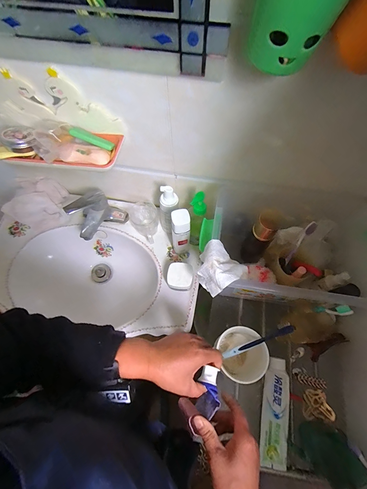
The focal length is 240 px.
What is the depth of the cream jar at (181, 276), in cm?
59.7
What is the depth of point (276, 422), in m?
0.469
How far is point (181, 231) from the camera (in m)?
0.556
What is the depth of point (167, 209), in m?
0.582
